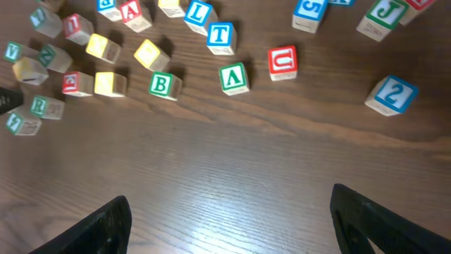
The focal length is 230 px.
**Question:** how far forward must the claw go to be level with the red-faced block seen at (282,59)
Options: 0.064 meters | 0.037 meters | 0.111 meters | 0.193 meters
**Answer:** 0.193 meters

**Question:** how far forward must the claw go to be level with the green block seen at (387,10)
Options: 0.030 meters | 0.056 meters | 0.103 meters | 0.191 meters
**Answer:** 0.191 meters

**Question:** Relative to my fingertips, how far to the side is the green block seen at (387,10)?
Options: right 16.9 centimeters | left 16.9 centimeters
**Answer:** right 16.9 centimeters

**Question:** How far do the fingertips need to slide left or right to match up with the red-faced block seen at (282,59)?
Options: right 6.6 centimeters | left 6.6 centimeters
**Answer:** right 6.6 centimeters

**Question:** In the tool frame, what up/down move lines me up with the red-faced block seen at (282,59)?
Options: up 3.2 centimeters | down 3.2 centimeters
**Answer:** up 3.2 centimeters

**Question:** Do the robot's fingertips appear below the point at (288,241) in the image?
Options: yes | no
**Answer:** no

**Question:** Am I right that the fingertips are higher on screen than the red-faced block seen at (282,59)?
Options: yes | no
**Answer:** no

